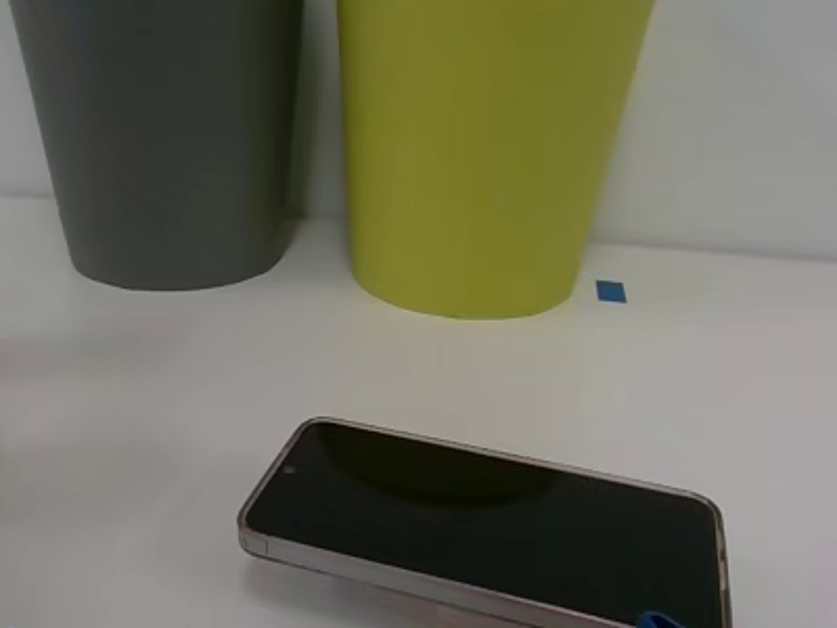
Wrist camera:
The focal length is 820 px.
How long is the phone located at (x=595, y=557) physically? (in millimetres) 161 mm.
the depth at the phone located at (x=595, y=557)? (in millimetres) 273 mm.
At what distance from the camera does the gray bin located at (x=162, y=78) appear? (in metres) 0.474 m.
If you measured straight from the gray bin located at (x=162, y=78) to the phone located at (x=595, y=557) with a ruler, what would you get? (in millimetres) 365 mm.
